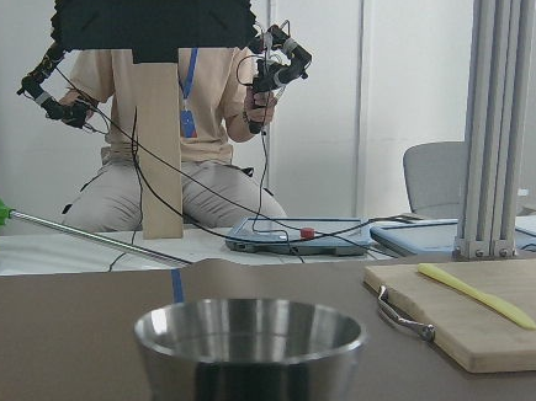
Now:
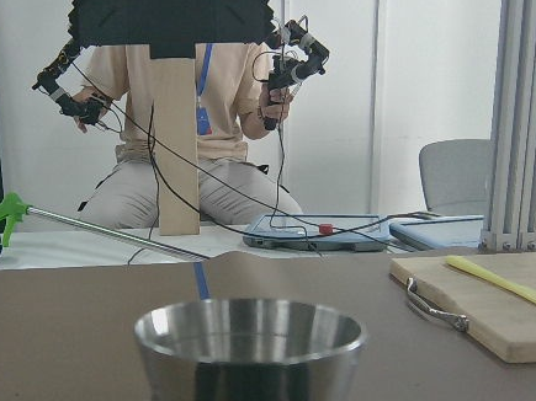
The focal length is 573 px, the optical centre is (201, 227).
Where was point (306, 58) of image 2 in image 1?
[288, 62]
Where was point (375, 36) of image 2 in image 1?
[360, 38]
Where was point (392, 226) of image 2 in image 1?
[373, 230]
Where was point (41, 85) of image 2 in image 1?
[25, 90]
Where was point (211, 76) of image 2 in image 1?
[197, 79]
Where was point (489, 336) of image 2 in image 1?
[454, 346]
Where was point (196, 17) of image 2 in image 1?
[179, 22]
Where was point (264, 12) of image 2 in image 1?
[246, 18]
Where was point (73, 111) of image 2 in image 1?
[58, 114]
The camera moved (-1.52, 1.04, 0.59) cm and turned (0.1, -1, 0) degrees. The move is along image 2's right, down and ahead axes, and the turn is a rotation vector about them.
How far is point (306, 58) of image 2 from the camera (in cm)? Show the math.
In image 1: (288, 62)
Lens distortion: small
Without the rotation = (288, 62) rotated by (-0.1, 1, 0) degrees = (298, 63)
Disparity in x = 298 - 306 = -8 px, too small to triangulate
Estimated depth ~ 133.2 cm
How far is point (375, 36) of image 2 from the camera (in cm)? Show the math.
In image 1: (360, 38)
Lens distortion: small
Without the rotation = (360, 38) rotated by (-0.1, 1, 0) degrees = (371, 38)
Disparity in x = 371 - 375 = -4 px, too small to triangulate
Estimated depth ~ 256.1 cm
